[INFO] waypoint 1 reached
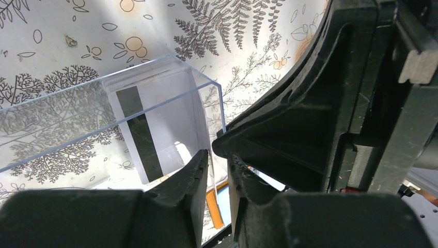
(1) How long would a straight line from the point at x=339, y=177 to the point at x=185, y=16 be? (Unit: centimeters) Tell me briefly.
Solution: Approximately 14.5 centimeters.
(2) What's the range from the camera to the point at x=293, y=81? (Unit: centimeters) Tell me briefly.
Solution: Depth: 11.1 centimeters.
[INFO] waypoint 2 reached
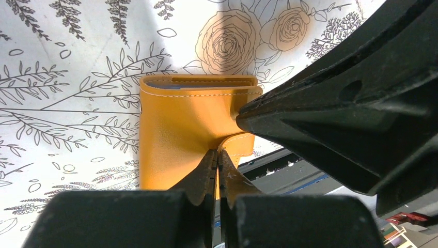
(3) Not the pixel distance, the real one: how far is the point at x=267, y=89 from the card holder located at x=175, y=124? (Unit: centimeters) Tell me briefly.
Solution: ~7.2 centimeters
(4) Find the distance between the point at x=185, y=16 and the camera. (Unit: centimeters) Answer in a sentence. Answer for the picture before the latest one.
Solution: The camera is 16.1 centimeters from the point at x=185, y=16.
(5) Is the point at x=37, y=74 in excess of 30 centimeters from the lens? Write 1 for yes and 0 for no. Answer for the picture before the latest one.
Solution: 0
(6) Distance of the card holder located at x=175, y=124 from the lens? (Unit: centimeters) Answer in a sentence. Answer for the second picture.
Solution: It's about 12.7 centimeters away.
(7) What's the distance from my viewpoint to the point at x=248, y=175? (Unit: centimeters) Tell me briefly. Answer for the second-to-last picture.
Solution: Around 9.8 centimeters.
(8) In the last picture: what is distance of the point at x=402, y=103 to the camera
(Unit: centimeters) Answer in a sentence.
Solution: I'd say 6.1 centimeters.
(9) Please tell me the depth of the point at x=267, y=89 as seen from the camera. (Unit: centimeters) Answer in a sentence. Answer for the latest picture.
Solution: It's about 16.0 centimeters away.
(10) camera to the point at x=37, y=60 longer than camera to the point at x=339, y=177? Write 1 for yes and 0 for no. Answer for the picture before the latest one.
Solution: 1
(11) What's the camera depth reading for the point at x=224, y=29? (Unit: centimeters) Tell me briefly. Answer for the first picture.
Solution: About 18.4 centimeters from the camera.
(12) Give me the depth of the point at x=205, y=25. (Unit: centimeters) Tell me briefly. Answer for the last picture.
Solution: Somewhere near 11.4 centimeters.
